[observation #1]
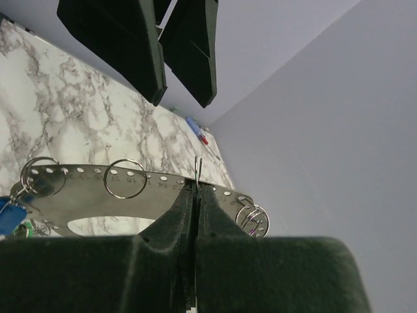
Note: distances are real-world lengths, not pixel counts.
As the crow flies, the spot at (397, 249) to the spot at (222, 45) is 71.5 cm.
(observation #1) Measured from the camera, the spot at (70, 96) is 53.1 cm away.
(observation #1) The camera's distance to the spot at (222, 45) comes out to 78.8 cm.
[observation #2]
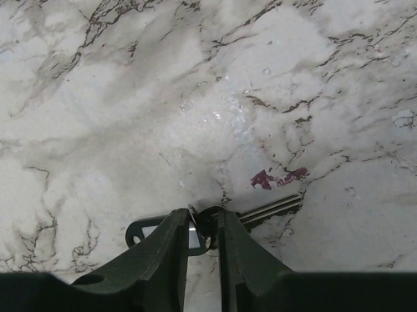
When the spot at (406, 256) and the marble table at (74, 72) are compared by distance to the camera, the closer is the spot at (406, 256).
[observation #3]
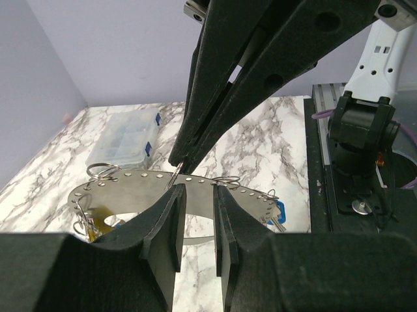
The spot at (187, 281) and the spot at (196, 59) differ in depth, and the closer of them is the spot at (196, 59).
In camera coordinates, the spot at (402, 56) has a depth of 33.4 cm.
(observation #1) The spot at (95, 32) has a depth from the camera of 16.0 cm.
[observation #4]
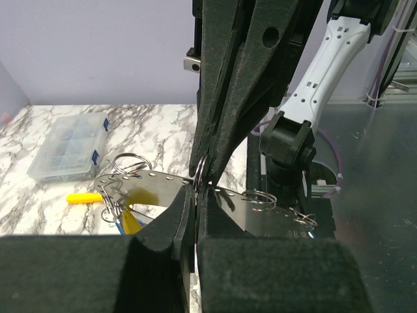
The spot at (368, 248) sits 41.1 cm from the camera.
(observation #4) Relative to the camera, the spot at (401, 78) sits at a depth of 70.6 cm.
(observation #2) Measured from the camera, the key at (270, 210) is 14.7 cm away.
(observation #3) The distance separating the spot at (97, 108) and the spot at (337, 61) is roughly 72.9 cm.
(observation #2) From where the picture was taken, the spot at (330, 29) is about 13.1 cm away.
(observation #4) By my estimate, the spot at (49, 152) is 58.1 cm from the camera.
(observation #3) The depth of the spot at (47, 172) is 63.6 cm.
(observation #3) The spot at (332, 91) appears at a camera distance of 65.1 cm.
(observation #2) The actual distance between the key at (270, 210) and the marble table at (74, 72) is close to 11.8 cm.
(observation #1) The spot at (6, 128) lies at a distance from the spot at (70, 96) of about 16.8 cm.
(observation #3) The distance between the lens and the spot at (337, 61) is 62.8 cm.
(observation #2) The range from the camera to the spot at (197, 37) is 14.7 cm.
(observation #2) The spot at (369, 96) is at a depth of 12.9 cm.
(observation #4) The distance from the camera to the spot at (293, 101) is 41.8 cm.
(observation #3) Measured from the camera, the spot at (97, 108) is 85.0 cm away.
